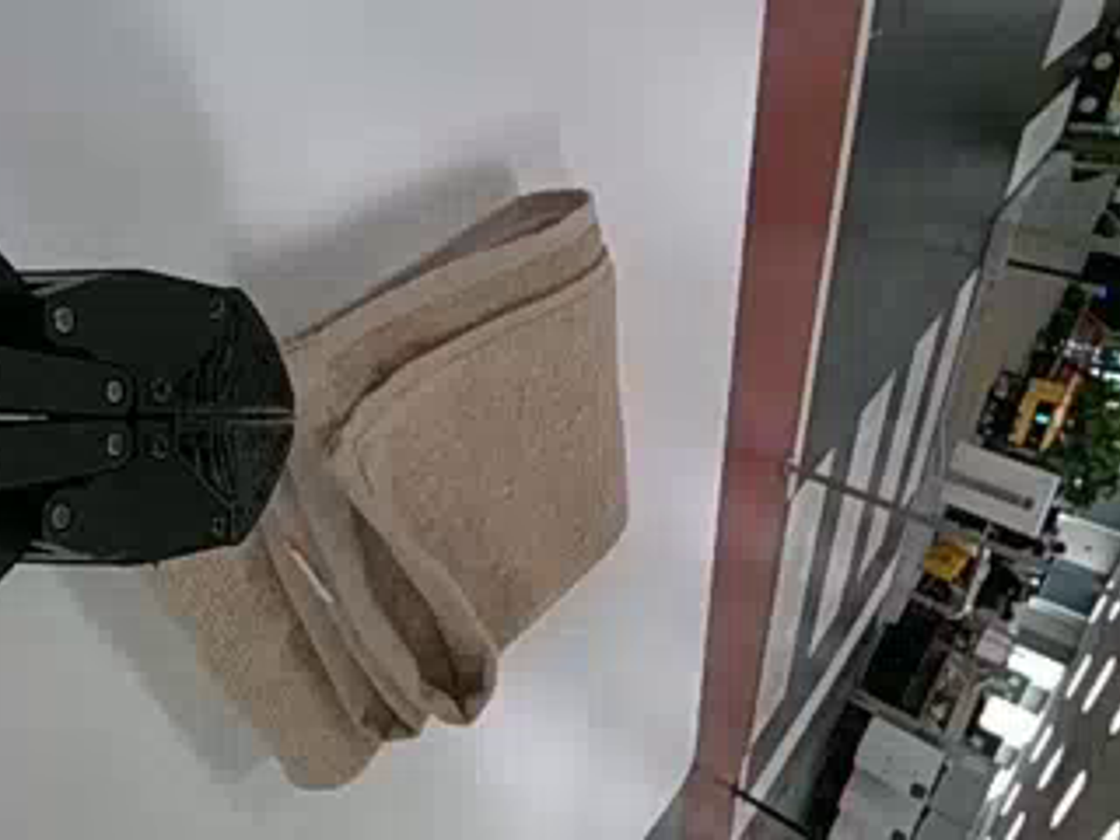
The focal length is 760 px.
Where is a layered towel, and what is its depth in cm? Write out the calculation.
Position in the image: (449, 509)
Endpoints: (200, 643), (615, 383)
Span in the image = √((615 - 200)² + (643 - 383)²) = 490 px
True span ≈ 19.7 cm
Depth = focal length × true span / span in the image = 760 × 19.7 / 490 = 30.6 cm
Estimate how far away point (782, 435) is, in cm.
342.9
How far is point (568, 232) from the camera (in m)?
0.299
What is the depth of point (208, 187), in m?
0.222
